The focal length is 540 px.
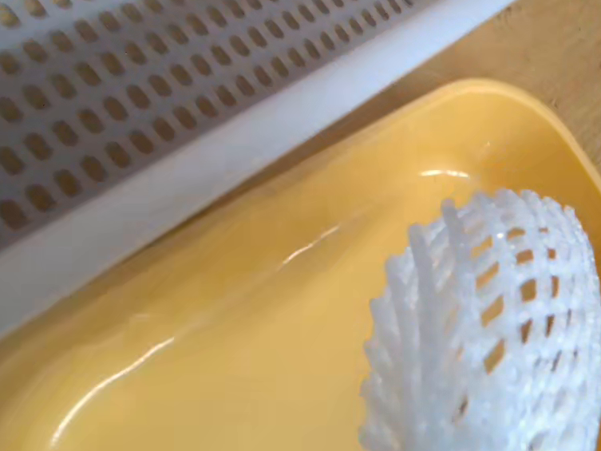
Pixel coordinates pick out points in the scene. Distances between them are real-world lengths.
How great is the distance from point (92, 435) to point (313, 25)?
182mm

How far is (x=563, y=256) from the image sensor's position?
0.354 feet

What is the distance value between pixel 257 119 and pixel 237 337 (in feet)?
0.34

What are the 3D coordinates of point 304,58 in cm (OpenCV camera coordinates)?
(0.4, -7.5, 26.6)

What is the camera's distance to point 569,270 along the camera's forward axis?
0.11 metres

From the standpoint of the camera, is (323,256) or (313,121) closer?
(313,121)

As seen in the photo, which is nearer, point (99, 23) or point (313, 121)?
point (313, 121)

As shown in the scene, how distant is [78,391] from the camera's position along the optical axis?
0.708 feet

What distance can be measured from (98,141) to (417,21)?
0.13 m

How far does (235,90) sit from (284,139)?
4.47 inches

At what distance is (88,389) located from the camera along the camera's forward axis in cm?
21.7

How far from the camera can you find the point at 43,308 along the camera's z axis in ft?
0.43

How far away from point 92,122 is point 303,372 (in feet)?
0.40

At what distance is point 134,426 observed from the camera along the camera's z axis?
218 mm

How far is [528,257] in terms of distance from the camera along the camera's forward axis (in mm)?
109

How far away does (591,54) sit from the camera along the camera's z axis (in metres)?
0.32

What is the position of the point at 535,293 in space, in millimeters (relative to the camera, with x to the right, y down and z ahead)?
(47, 13, 101)

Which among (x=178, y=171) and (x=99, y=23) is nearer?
(x=178, y=171)

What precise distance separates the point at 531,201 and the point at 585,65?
25.8 cm

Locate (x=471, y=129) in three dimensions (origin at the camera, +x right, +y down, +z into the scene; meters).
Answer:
(0.075, -0.040, 0.228)

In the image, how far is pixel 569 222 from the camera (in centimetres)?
11.7
